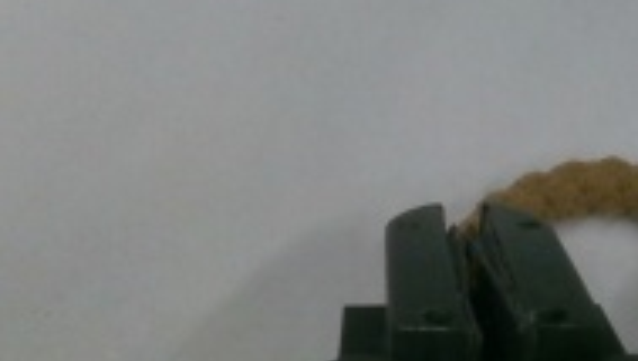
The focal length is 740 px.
**Which is at less depth: point (x=622, y=193) or point (x=214, y=1)?
[A] point (x=622, y=193)
[B] point (x=214, y=1)**
[A]

**Are the camera and point (x=204, y=241) separated by more than 7 cm?
[A] No
[B] Yes**
[B]

**camera to point (x=595, y=18) distance pls
[A] 14.1 cm
[B] 8.8 cm**
[A]

**I want to know how far point (x=339, y=156) is from the camera.
[A] 44.4 cm
[B] 23.8 cm
[C] 12.7 cm**
[C]

